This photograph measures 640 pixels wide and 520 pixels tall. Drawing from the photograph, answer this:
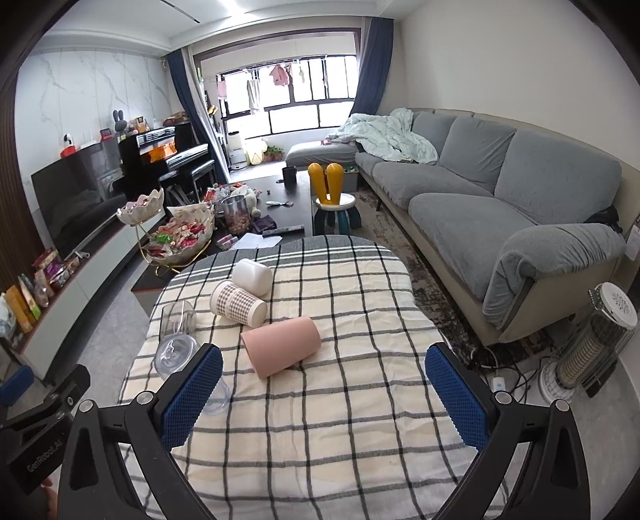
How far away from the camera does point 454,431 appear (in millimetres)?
241

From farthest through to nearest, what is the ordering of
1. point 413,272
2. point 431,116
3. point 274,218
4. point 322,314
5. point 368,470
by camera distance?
point 431,116 > point 413,272 > point 274,218 > point 322,314 > point 368,470

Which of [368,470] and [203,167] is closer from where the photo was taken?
[368,470]

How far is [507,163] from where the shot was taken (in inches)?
40.11

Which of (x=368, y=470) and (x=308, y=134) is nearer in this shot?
(x=368, y=470)

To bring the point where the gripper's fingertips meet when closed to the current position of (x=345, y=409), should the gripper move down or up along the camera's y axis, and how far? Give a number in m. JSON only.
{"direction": "down", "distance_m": 0.142}

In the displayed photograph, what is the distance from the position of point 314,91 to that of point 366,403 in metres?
4.947

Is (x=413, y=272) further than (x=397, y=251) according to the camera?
No

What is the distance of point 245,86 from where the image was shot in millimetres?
3239

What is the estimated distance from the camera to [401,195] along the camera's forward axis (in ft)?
4.064

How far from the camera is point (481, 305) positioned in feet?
2.174

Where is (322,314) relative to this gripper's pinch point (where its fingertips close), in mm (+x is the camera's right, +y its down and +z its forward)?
(-3, 34, 311)

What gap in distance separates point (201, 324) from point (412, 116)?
277.2 cm

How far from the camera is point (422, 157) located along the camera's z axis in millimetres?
1738

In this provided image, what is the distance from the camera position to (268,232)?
88.6 cm

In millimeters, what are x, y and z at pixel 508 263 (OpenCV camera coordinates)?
(448, -28, 475)

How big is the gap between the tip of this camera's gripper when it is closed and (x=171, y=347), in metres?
0.219

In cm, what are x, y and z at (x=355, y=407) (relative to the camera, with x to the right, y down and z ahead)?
(4.3, 17.7, 29.5)

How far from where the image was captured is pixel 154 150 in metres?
1.794

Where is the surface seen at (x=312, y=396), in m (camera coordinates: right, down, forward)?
(-0.016, 0.168, 0.313)

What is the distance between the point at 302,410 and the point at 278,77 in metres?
4.202

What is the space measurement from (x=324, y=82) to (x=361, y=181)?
9.473 feet

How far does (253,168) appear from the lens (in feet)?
13.058

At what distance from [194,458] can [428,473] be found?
0.993 ft

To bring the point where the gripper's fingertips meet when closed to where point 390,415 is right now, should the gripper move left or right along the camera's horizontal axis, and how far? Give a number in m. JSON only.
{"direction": "right", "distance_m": 0.087}

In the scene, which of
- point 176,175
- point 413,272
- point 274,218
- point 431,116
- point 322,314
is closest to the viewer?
point 322,314

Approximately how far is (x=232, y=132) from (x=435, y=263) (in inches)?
179.66
